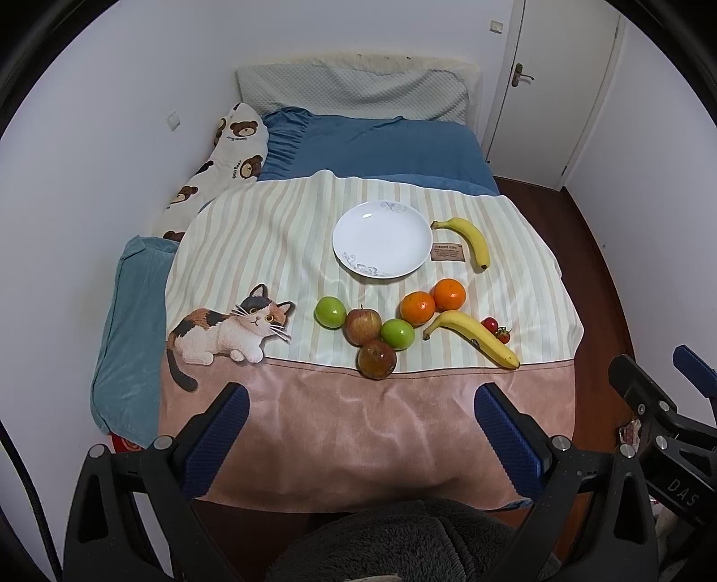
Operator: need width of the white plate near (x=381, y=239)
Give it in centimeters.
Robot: 17.9 centimeters
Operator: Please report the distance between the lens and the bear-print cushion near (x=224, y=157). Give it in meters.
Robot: 0.942 meters
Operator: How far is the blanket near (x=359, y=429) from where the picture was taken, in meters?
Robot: 0.333 meters
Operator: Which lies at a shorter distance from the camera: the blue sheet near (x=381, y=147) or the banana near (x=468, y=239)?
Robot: the banana
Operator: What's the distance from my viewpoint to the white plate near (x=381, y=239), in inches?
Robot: 19.0 inches
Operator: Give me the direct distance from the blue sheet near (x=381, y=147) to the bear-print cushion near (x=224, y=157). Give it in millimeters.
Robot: 741 millimeters
